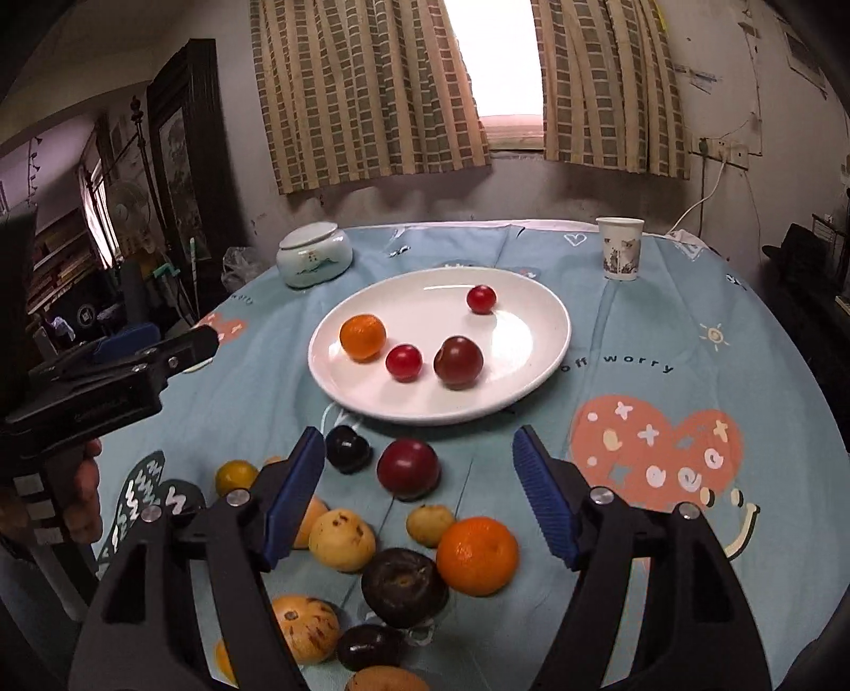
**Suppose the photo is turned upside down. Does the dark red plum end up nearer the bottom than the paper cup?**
no

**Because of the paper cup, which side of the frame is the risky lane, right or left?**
right

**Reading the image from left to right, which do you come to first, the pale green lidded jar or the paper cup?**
the pale green lidded jar

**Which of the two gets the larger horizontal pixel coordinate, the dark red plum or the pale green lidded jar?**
the dark red plum

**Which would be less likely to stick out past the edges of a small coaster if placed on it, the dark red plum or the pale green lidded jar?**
the dark red plum

